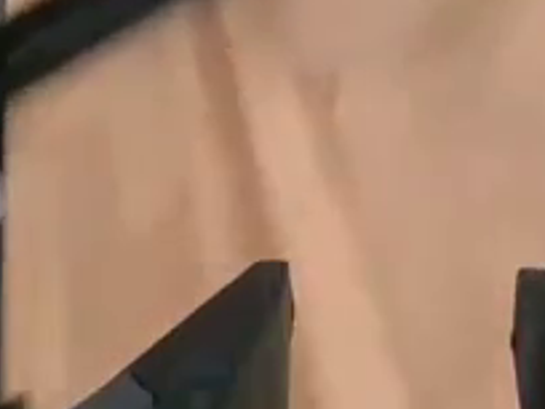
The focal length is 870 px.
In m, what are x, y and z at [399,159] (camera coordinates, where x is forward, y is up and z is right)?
(0.456, 0.024, 0.068)

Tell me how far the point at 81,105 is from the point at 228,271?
0.687ft

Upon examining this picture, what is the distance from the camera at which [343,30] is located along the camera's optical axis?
20.77 inches

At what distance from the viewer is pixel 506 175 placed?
16.49 inches

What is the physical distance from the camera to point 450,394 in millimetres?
377

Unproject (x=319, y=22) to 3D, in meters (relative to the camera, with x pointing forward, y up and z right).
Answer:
(0.543, 0.115, 0.030)

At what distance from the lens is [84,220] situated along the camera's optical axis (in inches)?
21.71

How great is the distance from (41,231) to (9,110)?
13.3 cm

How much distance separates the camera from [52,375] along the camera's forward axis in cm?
49.6

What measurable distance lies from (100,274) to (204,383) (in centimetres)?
45.7

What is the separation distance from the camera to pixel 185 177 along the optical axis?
20.72 inches

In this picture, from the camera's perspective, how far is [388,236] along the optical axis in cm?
43.4

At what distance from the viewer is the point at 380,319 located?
16.27 inches

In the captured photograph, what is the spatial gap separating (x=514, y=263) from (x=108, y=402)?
346 millimetres

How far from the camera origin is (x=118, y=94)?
60.1 cm

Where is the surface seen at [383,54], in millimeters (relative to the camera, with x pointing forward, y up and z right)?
(501, 88, 66)
